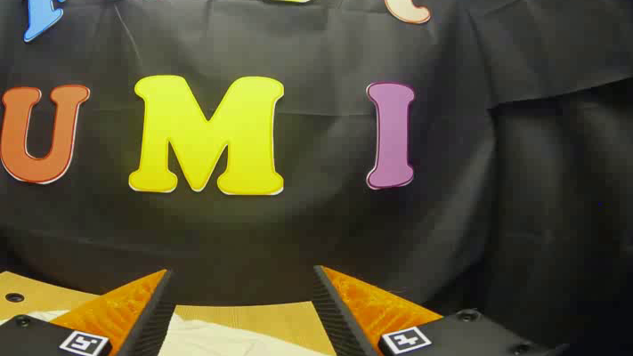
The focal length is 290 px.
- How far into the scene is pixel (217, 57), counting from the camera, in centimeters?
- Pixel (217, 57) sits about 59.8 centimeters away.
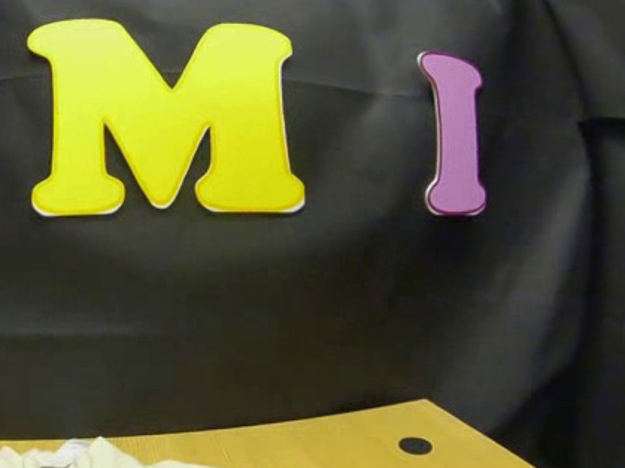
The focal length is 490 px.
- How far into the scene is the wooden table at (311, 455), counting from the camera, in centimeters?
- The wooden table at (311, 455) sits about 55.3 centimeters away.
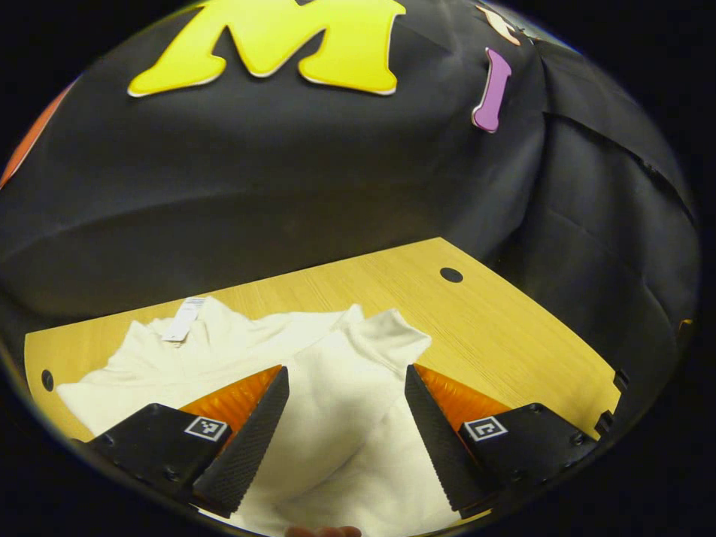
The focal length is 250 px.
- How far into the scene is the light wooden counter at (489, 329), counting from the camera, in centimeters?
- The light wooden counter at (489, 329) sits about 33.7 centimeters away.
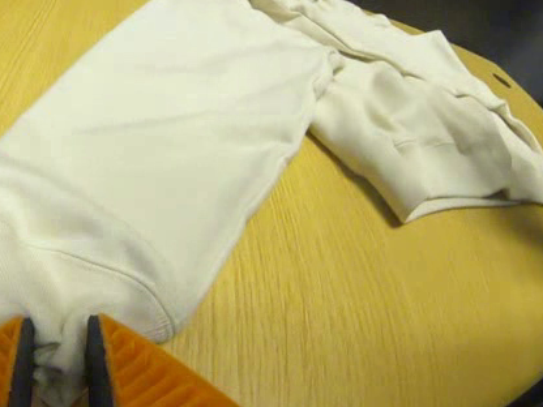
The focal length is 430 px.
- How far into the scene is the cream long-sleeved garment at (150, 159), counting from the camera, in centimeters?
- The cream long-sleeved garment at (150, 159) sits about 19.8 centimeters away.
